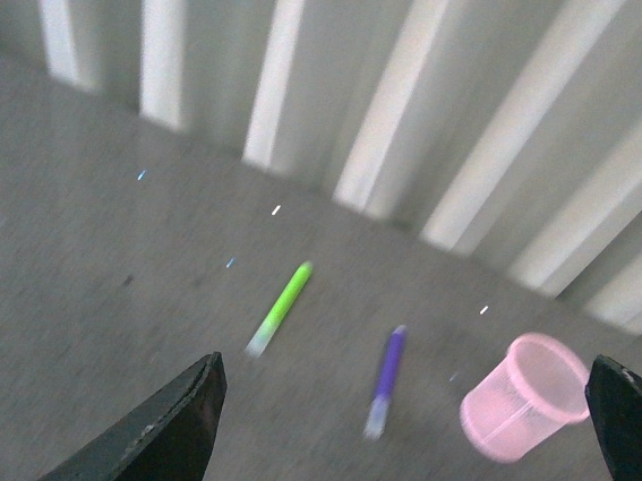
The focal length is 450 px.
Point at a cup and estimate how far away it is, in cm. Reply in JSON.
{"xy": [529, 396], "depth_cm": 36.8}
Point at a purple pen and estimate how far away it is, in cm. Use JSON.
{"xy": [388, 372], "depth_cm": 45.1}
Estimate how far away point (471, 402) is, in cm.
44.2
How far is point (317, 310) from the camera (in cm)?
48.3
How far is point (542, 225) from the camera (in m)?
0.67
